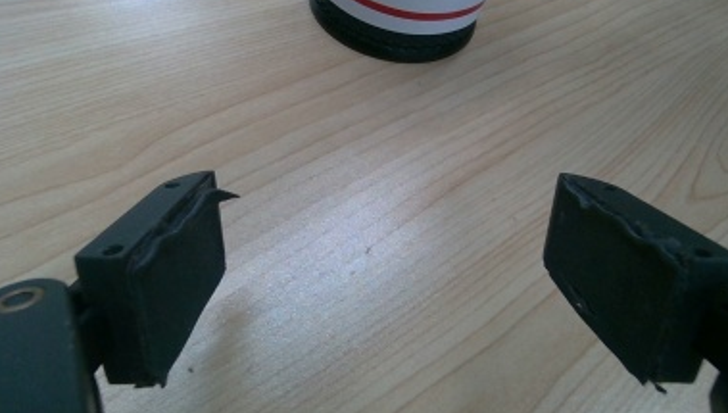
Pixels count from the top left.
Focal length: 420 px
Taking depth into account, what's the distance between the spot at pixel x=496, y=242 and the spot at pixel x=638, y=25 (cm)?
around 18.2 cm
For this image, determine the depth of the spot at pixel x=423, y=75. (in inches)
around 7.3 in
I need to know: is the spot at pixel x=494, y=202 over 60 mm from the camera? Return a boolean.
true
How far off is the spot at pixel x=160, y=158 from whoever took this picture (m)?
around 0.143 m
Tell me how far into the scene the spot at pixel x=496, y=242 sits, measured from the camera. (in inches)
around 5.8 in
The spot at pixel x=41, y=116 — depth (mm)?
around 145 mm
